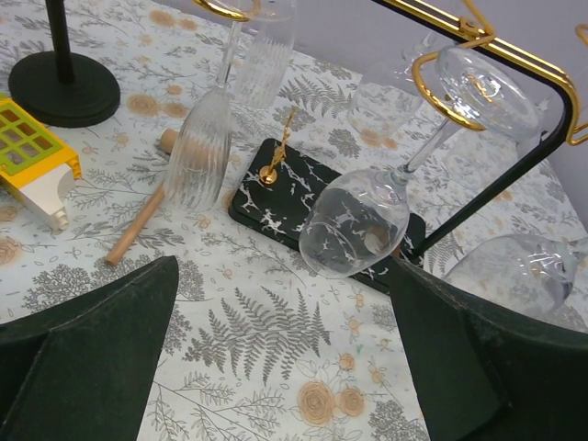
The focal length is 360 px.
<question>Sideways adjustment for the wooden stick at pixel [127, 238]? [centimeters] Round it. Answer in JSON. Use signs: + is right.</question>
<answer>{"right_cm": -16}</answer>
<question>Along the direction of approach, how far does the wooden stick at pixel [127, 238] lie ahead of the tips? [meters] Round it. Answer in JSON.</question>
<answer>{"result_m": 0.13}</answer>
